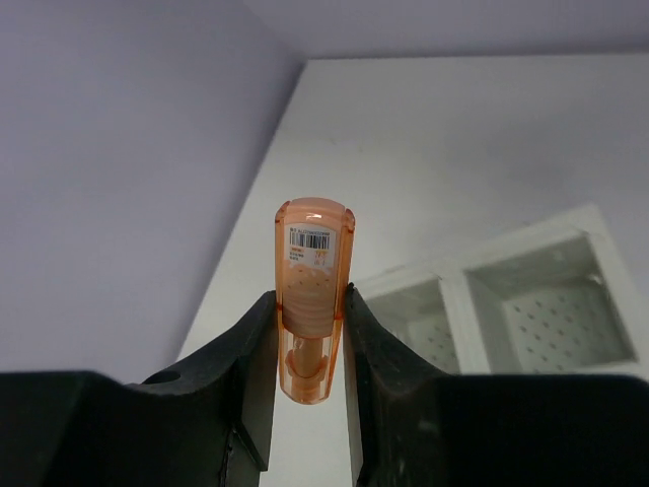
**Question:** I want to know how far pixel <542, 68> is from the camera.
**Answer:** Close to 0.417 m.

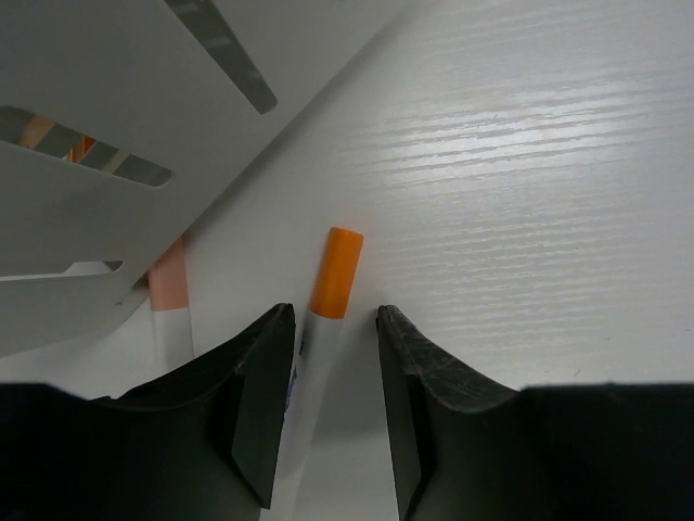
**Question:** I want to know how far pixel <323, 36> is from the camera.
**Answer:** Close to 0.107 m.

